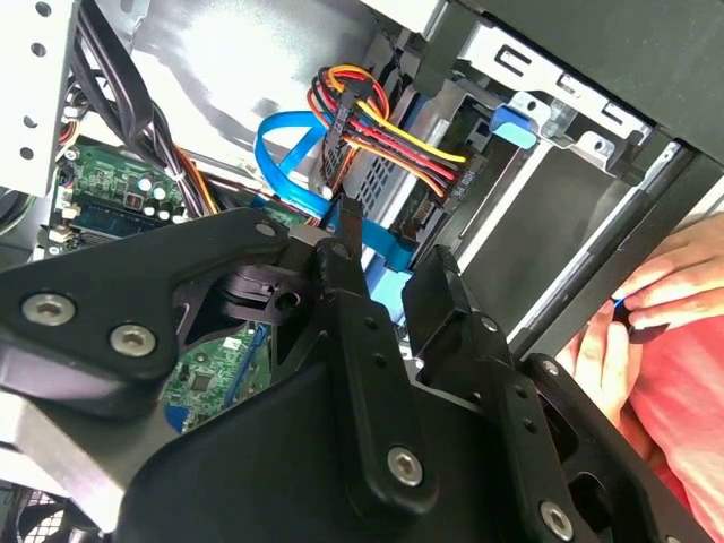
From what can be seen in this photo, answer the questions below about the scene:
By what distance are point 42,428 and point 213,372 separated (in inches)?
13.92

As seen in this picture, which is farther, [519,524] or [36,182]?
[36,182]

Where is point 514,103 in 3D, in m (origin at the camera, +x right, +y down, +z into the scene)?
(0.053, -0.057, 0.155)

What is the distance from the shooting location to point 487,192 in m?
0.18

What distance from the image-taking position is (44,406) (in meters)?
0.06

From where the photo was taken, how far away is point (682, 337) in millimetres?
505

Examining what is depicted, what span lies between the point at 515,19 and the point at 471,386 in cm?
10.1

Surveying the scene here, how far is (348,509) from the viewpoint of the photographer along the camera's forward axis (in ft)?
0.21

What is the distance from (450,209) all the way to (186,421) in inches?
14.14

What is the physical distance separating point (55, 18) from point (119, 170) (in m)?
0.18

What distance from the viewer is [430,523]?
6.6 centimetres

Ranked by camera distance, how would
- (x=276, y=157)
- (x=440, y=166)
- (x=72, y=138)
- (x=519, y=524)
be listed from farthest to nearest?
1. (x=276, y=157)
2. (x=72, y=138)
3. (x=440, y=166)
4. (x=519, y=524)

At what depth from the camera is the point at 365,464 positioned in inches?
2.49

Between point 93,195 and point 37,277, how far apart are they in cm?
25.4

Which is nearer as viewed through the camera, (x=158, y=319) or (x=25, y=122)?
(x=158, y=319)

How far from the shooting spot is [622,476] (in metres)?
0.10

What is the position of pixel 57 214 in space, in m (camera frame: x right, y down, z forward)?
(-0.186, -0.033, 0.272)

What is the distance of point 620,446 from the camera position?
0.10 metres

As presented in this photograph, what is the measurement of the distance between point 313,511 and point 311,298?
60 millimetres

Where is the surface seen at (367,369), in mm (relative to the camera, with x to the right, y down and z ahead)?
(1, 18, 81)

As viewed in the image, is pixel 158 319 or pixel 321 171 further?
pixel 321 171

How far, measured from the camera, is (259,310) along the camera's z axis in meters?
0.12

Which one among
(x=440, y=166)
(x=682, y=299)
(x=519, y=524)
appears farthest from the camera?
(x=682, y=299)
